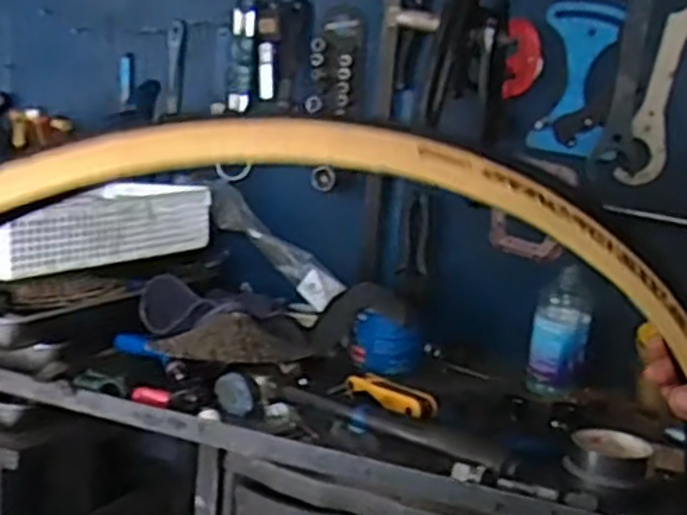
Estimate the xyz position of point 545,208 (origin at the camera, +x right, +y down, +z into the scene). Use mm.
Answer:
(111, -27, 450)

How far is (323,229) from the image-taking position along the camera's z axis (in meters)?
1.246

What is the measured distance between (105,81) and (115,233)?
0.390 m

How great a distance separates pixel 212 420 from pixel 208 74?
2.037 feet

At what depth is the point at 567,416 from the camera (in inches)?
38.66

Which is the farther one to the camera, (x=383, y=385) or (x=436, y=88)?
(x=383, y=385)

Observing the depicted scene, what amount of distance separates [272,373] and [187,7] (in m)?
0.619

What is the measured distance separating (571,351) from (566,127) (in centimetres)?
30.1

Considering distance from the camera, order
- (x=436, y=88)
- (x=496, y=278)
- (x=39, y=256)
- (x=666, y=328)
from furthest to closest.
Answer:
(x=496, y=278), (x=39, y=256), (x=436, y=88), (x=666, y=328)

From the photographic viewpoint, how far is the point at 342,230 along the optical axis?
1237mm

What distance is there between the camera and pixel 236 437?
864mm

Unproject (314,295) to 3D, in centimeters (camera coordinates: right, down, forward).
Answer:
(-4.0, 5.5, 122.2)

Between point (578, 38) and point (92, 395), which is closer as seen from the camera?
point (92, 395)

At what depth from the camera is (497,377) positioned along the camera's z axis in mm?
1144

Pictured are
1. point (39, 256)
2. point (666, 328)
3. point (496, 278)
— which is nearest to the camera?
point (666, 328)

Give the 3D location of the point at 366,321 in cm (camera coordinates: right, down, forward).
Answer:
(3.2, 8.5, 109.8)

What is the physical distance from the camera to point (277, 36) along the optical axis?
1.238 m

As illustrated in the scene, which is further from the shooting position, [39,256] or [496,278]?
[496,278]

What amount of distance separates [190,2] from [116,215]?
1.305 feet

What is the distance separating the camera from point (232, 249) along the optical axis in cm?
133.0

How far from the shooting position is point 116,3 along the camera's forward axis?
1.349m

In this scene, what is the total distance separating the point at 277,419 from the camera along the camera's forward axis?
2.983ft

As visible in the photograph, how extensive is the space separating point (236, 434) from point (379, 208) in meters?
0.463
